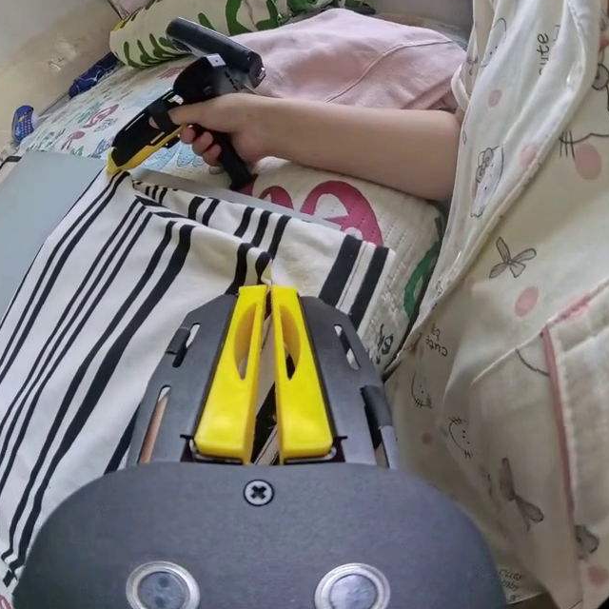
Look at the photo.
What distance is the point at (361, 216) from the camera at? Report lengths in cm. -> 35.2
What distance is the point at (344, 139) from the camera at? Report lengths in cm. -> 31.5
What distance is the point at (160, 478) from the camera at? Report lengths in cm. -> 4.7
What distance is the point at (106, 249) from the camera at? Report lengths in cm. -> 33.9
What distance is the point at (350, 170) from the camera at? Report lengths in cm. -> 35.4
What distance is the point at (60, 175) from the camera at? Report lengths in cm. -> 53.6
